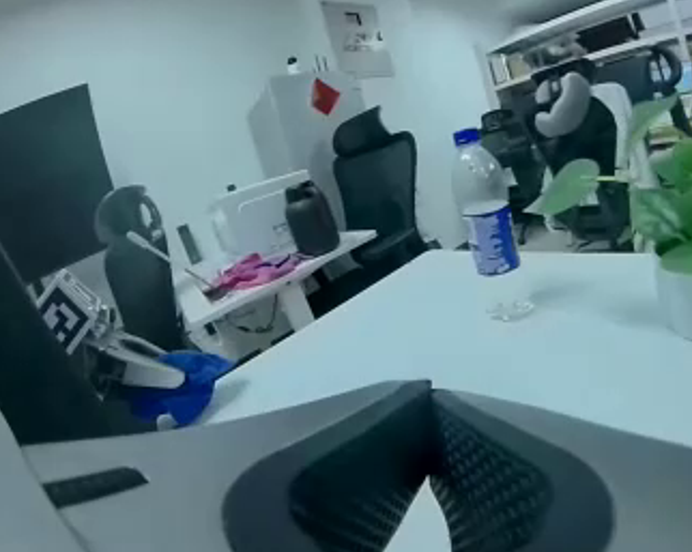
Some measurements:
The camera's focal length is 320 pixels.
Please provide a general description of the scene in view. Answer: The photo shows an office-like room with desks, several chairs and shelving in the background. A bottle and a leafy plant are on the table in front of the gripper. Other items, including a dark container, rest on a second desk further back.
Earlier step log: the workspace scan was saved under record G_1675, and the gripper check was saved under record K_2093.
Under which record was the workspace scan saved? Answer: G_1675.
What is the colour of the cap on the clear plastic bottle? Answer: Blue.
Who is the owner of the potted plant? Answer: The photo does not show who owns it.
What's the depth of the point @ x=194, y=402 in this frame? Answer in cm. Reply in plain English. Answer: Maybe 42 cm.
